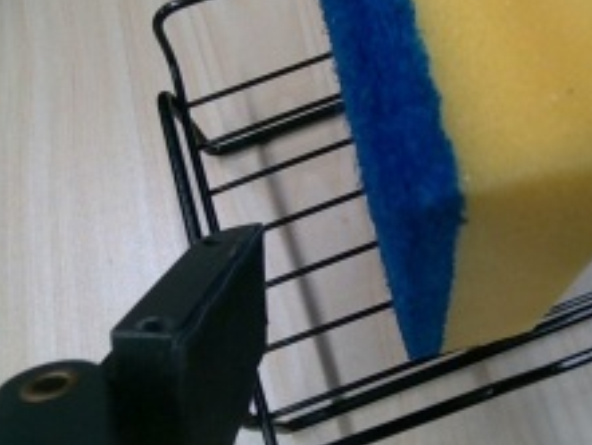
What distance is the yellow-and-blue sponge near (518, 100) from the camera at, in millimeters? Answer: ~56 mm.
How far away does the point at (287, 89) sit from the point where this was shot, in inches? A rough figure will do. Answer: ~9 in.
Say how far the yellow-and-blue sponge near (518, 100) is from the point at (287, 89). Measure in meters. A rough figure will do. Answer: ~0.19 m.
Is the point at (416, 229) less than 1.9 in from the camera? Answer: No.
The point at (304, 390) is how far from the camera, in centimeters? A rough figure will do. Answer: ~19 cm.
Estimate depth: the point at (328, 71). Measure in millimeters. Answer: ~237 mm.
